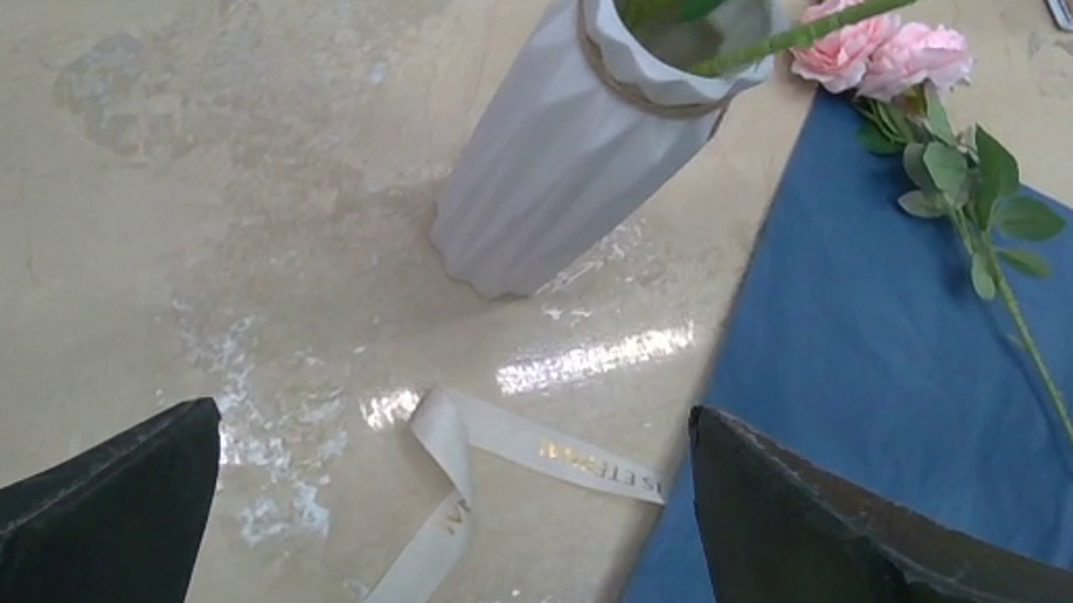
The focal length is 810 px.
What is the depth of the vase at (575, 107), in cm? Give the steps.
Real size ~ 7.3 cm
Opposite edges: (513, 63), (671, 175)
Size in pixels = sqrt((671 - 513)**2 + (175 - 63)**2) = 194 px
Depth = focal length * real size / size in pixels = 810 * 7.3 / 194 = 30.5 cm
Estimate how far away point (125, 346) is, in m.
0.41
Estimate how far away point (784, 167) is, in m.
0.55
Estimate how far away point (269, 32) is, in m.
0.48
